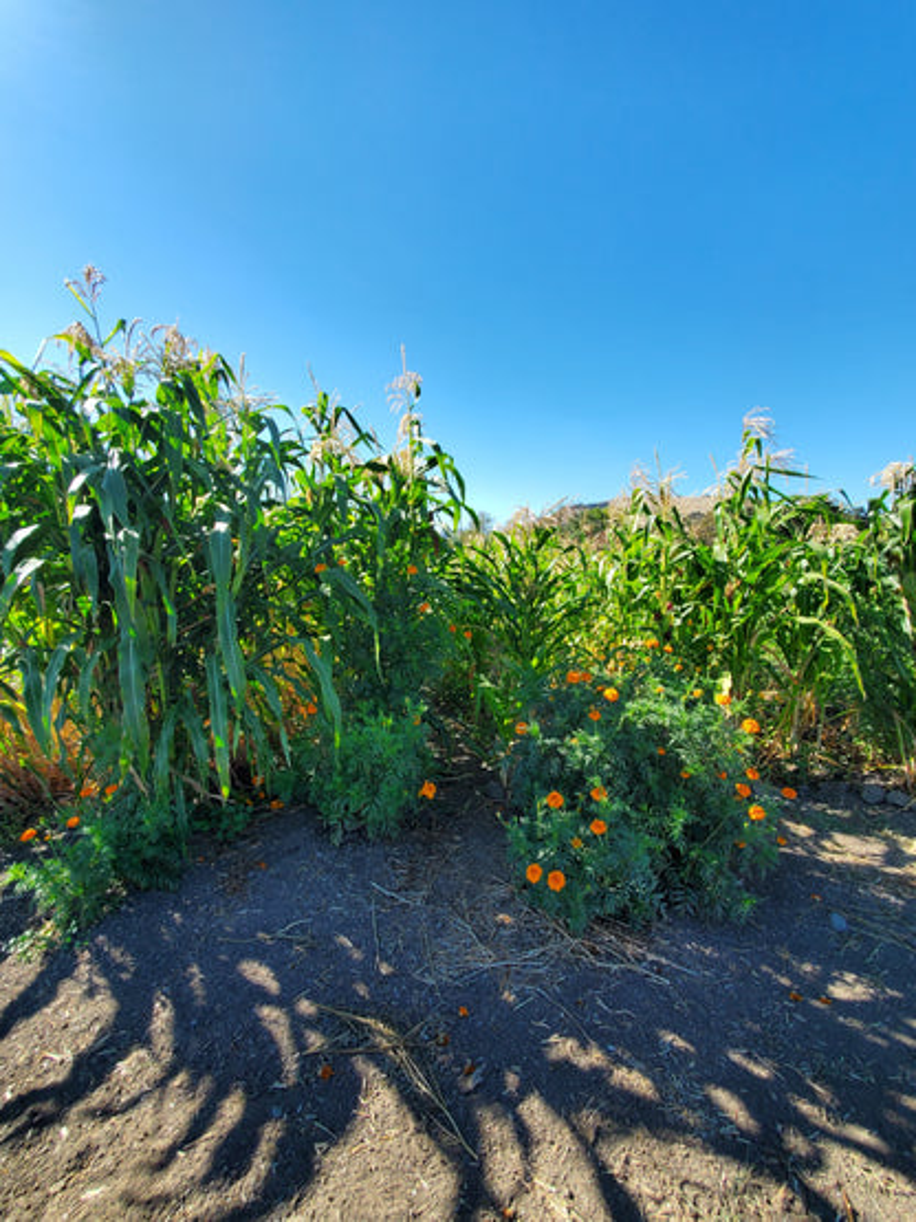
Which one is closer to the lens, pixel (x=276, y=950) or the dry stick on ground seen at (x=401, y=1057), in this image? the dry stick on ground seen at (x=401, y=1057)
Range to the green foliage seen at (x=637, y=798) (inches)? 67.5 inches
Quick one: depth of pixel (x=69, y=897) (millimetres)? 1572 millimetres
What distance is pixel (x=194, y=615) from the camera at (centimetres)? 168.2 centimetres
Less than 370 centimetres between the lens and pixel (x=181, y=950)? yes
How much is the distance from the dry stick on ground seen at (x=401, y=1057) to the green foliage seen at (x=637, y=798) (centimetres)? 84.5 centimetres
